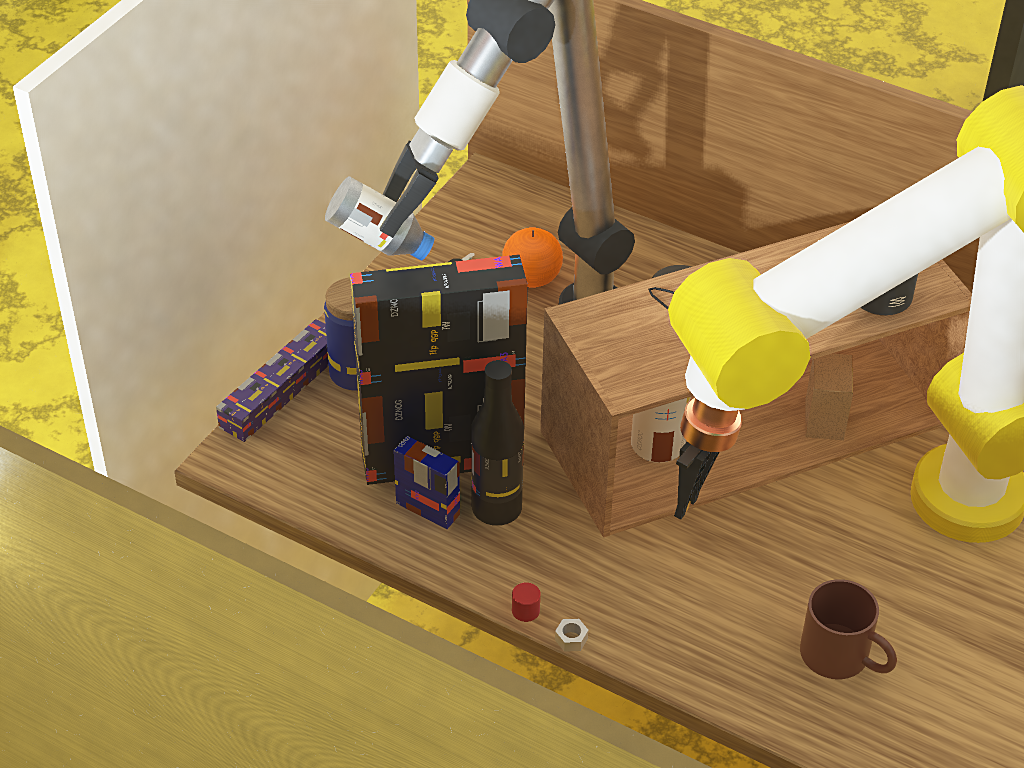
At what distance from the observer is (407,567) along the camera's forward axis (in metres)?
2.245

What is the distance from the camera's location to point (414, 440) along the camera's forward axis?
225.4 centimetres

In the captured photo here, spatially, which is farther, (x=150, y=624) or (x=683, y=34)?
(x=683, y=34)

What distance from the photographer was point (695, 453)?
6.611 feet

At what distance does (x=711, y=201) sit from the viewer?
2.599m

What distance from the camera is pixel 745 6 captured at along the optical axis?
4.581 m

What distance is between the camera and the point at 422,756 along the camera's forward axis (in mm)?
1668

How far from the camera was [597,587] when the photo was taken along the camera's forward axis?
222.7 centimetres

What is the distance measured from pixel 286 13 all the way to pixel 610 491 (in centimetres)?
71.5

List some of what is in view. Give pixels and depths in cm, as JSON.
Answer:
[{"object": "nut", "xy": [574, 628], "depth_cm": 217.7}]

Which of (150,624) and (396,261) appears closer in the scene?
(150,624)

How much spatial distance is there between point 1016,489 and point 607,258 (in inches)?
22.28

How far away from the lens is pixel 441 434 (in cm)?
229.1

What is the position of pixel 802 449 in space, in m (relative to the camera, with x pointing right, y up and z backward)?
(0.354, -0.080, -2.370)

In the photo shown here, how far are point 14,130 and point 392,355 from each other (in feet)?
7.573

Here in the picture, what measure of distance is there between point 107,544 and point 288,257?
95.9 cm

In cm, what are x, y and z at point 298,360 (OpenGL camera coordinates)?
(-26.6, 2.9, -242.3)

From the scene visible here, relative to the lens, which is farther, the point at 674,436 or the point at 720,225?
the point at 720,225
